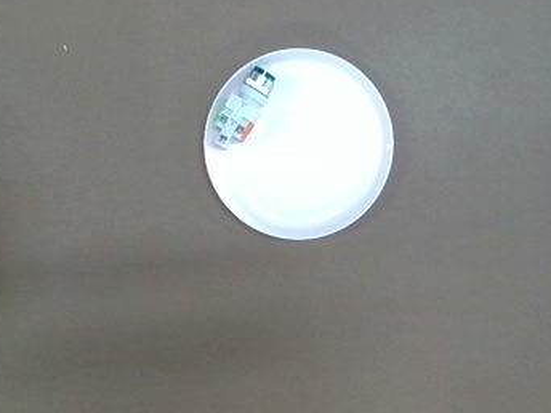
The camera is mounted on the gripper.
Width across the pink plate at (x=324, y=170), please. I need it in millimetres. about 185 millimetres
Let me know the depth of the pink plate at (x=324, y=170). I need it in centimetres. about 61.7 centimetres
